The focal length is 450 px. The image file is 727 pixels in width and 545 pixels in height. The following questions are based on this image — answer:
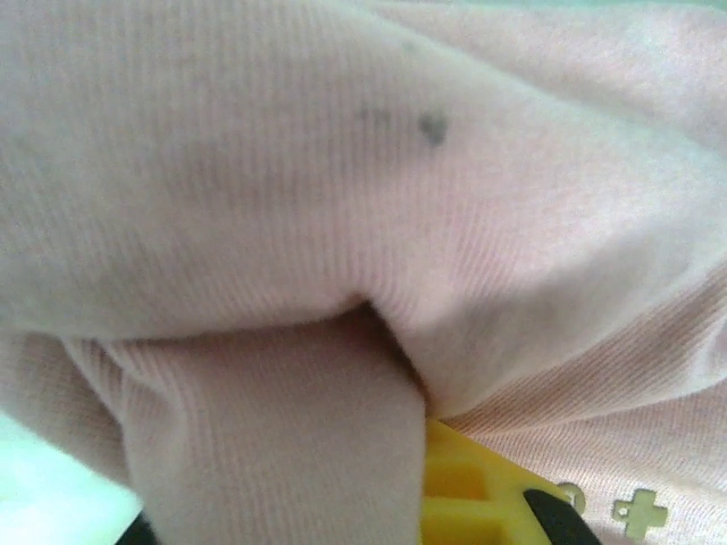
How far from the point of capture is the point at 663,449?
10.9 centimetres

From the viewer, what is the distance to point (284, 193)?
0.061 meters

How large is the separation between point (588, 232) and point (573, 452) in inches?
2.42

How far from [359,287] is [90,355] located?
4.2 centimetres

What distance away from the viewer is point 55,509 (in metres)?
0.106

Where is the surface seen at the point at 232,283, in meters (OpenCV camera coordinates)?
(-0.018, 0.001, 0.064)

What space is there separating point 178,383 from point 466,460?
0.152 feet

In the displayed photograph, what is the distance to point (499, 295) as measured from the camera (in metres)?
0.076

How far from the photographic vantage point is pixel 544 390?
0.095 m

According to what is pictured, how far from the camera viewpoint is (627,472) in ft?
0.362

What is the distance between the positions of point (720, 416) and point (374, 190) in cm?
10.8

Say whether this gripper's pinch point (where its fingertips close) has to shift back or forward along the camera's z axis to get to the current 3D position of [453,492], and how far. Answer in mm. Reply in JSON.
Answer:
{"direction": "back", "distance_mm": 25}

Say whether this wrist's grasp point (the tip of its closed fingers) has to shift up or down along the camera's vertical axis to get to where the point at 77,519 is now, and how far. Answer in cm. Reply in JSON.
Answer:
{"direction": "down", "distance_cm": 2.4}

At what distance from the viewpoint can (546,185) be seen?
72 millimetres

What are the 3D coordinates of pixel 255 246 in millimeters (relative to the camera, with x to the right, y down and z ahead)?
(-14, -4, 63)

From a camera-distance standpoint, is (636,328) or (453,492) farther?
(636,328)

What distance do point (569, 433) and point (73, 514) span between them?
0.399 feet

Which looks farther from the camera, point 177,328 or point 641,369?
point 641,369

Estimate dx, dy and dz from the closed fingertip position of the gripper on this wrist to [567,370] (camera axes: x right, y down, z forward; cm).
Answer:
(4.5, -1.4, 0.2)

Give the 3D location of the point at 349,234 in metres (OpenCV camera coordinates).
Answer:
(-0.001, -0.006, 0.064)

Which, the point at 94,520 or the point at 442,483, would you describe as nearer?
the point at 442,483

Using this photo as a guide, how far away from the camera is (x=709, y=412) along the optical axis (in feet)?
0.355

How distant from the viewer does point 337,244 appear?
0.064m

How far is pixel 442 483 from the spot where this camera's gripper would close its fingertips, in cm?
2.6

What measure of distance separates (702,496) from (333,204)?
0.122 m
